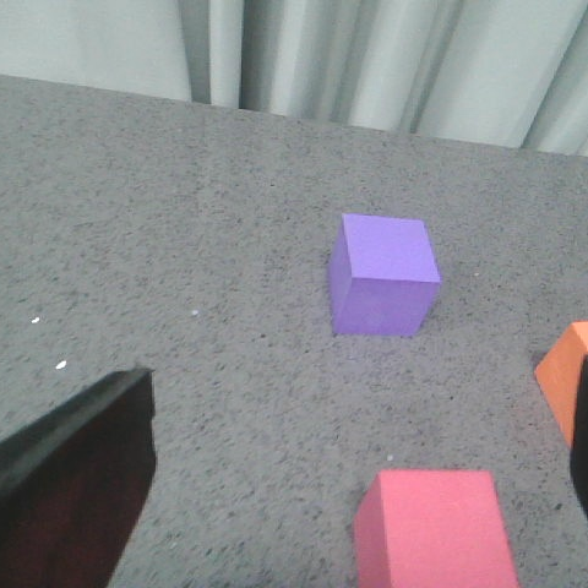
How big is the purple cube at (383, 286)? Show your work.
Physical span ≈ 8.2 cm
Opposite edges: (382, 333), (386, 216)
Span in the image = √((386 - 382)² + (333 - 216)²) = 117 px
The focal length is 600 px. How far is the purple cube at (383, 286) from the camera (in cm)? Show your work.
Distance = focal length · physical span / span in the image = 600 · 8.2 / 117 = 42.1 cm
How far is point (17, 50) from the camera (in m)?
0.532
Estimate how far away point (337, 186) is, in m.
0.537
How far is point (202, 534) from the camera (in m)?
0.310
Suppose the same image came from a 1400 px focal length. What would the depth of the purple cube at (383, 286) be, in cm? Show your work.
Distance = focal length · physical span / span in the image = 1400 · 8.2 / 117 = 98.1 cm
